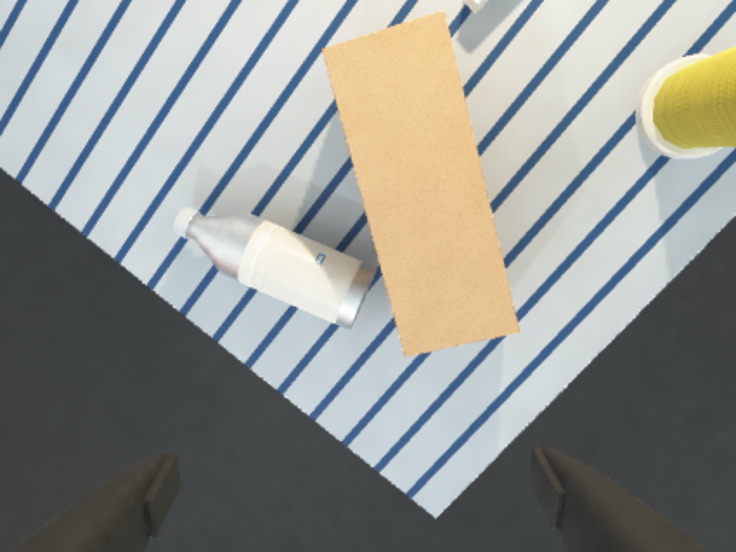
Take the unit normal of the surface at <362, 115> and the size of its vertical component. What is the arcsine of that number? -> Approx. 90°.
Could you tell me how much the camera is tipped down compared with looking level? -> Approx. 76°.
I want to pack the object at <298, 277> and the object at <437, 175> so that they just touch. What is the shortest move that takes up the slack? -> Approx. 0.017 meters.
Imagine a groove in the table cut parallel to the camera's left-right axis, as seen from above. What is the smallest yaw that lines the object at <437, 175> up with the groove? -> Approx. 75°.
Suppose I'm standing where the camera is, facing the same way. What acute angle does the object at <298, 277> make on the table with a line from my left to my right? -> Approx. 22°.
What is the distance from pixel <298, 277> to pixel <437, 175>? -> Approx. 0.166 meters.
